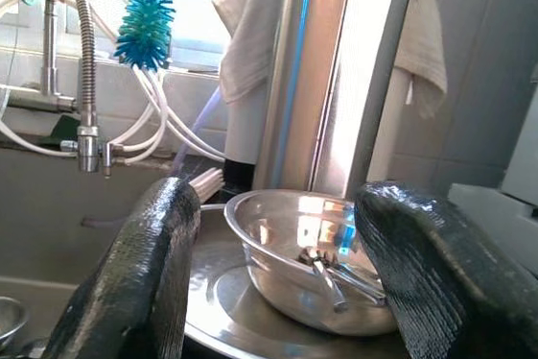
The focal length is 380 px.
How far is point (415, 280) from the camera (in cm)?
7.0
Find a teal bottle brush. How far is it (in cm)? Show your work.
Pixel: (143, 41)
Endpoints: (127, 14), (172, 21)
Apparent size = √((172 - 127)² + (21 - 14)²) = 46 px
Physical size ≈ 4.9 cm
Depth = focal length × physical size / apparent size = 380 × 4.9 / 46 = 40.5 cm
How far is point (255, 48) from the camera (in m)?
0.412
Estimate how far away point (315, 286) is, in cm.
19.4
